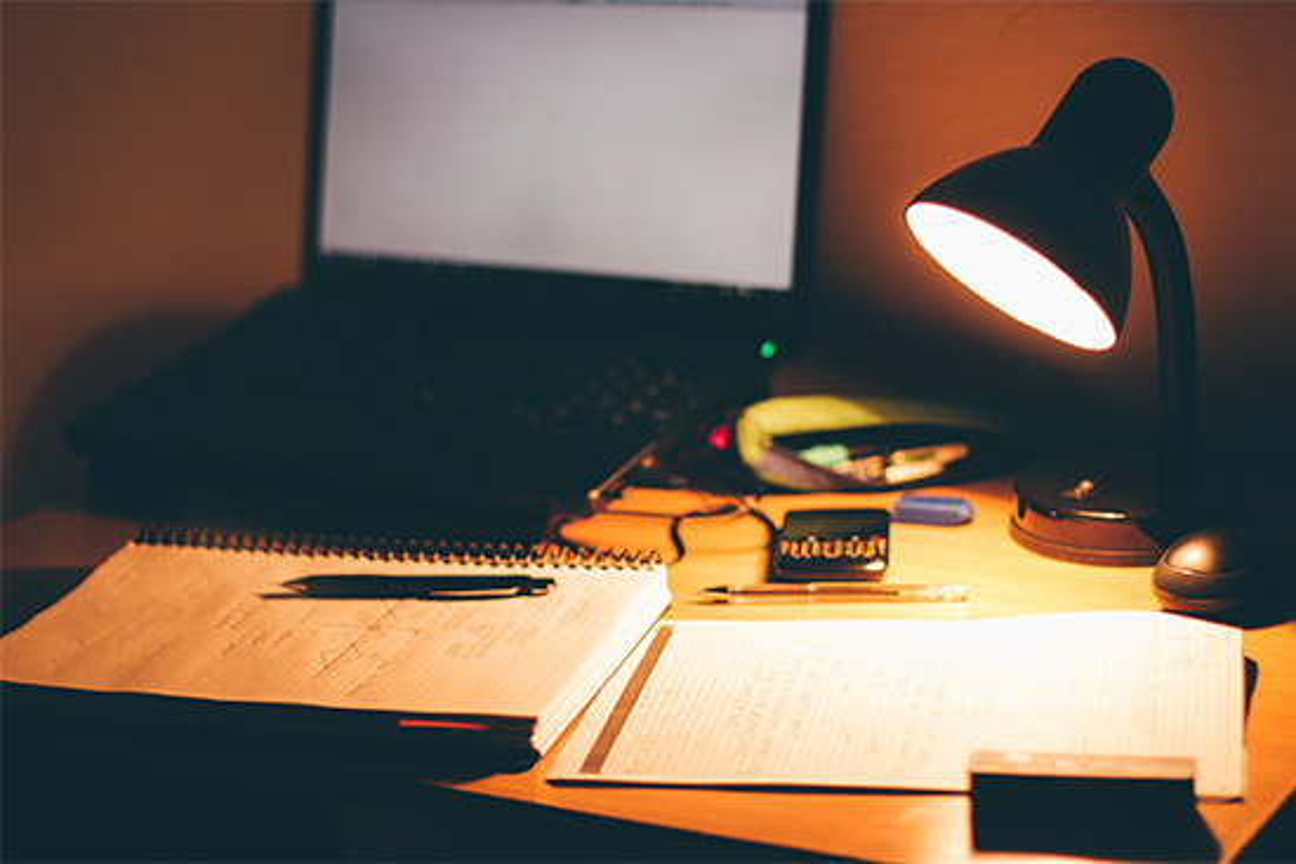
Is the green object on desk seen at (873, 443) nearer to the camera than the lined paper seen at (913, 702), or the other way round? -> The lined paper is nearer the lens.
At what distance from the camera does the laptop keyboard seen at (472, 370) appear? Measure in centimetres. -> Close to 115.7 centimetres.
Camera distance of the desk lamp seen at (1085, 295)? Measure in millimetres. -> 879 millimetres from the camera.
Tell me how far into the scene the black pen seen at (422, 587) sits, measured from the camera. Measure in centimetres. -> I'd estimate 94.3 centimetres.
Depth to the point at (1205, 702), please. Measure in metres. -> Its depth is about 0.818 metres.
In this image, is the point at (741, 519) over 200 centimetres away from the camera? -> no
